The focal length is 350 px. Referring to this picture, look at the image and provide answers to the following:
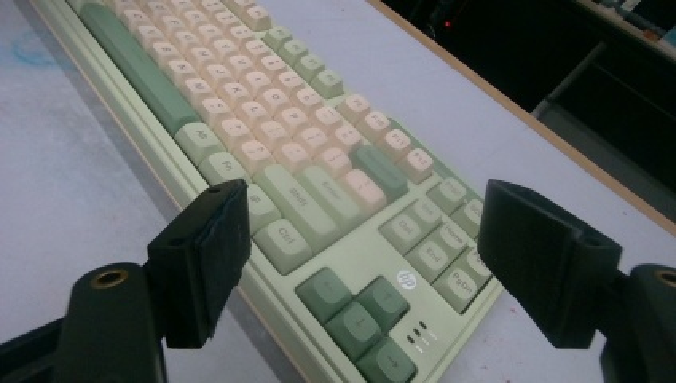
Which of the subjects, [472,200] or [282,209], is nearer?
[282,209]

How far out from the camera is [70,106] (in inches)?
7.63

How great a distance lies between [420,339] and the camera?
0.15 m

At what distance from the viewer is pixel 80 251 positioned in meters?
0.15

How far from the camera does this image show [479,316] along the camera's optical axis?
0.551ft

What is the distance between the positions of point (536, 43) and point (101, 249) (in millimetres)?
1762

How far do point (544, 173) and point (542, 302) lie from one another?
31.6 cm

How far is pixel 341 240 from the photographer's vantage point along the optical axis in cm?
17.0

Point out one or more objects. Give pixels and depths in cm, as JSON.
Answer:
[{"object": "arrow keys", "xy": [356, 313], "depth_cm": 14.2}]

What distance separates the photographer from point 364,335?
136 millimetres

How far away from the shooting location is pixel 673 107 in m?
1.22

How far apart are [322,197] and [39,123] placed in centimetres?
15.3

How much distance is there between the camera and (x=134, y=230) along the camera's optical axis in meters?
0.16

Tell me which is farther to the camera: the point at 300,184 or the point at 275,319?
the point at 300,184

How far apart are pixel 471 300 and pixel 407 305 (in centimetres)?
3.7

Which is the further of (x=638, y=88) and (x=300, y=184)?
(x=638, y=88)

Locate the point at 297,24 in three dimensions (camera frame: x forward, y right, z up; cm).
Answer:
(36.6, -4.2, 17.6)

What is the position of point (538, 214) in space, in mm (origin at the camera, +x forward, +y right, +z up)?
(77, 45, -5)
